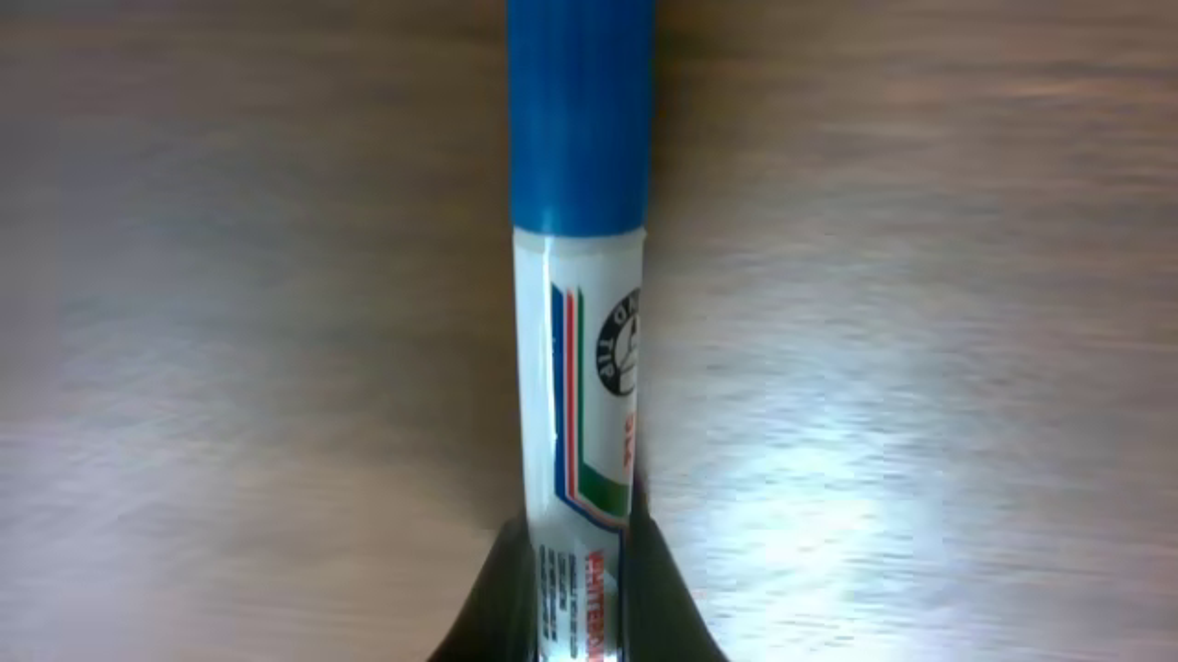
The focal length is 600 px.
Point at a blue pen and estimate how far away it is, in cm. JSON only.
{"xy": [578, 39], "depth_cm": 6.0}
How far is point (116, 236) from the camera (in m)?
0.084
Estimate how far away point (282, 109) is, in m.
0.076
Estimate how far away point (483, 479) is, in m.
0.098
